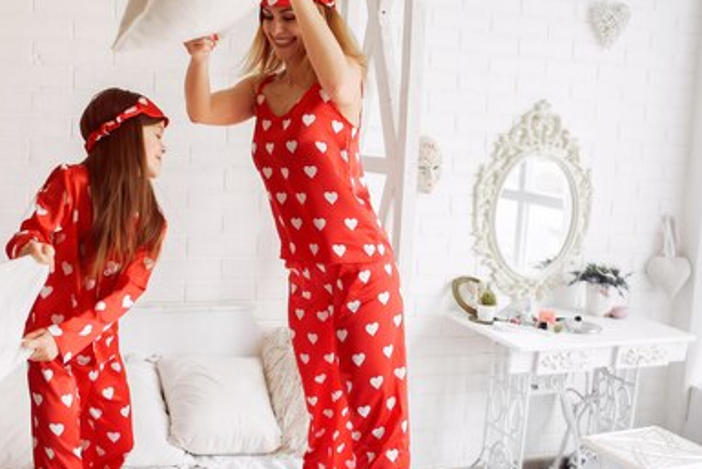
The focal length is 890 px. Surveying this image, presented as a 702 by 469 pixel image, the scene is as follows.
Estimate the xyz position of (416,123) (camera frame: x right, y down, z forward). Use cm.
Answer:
(23, -39, 315)

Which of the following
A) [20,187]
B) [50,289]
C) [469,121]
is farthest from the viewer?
[469,121]

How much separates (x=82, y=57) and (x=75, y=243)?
1194mm

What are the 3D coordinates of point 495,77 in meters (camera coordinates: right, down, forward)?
(0.63, -0.69, 3.96)

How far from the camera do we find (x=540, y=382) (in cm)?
421

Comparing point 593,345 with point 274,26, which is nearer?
point 274,26

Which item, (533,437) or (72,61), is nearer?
(72,61)

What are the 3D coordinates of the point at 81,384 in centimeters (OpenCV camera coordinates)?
(-74, 41, 240)

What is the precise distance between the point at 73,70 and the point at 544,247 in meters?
2.26

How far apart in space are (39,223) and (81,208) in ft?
0.49

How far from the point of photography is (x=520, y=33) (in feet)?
13.1

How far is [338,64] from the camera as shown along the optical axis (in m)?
2.19

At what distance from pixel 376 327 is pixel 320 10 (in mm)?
845

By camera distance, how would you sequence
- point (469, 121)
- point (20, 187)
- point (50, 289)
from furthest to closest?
point (469, 121), point (20, 187), point (50, 289)

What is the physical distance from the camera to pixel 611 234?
440 centimetres

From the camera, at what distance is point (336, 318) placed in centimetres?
238

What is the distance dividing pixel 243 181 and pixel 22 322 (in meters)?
1.67

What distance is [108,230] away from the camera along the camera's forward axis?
7.36 feet

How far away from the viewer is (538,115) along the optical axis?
13.4 feet

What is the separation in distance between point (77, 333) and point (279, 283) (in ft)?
5.01

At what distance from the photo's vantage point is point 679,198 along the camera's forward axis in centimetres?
455

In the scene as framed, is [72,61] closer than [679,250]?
Yes

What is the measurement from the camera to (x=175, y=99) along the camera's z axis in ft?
11.1
